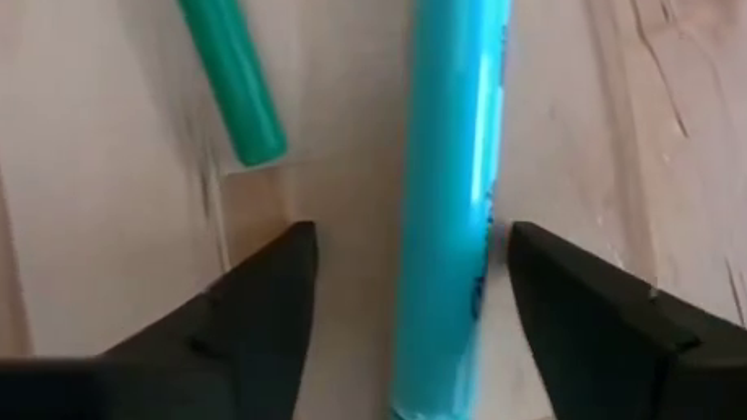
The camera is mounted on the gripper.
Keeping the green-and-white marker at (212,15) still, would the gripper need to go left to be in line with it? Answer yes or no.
Yes
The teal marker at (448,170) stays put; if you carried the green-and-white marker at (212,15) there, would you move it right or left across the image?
right
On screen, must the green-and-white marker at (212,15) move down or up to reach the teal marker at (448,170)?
down
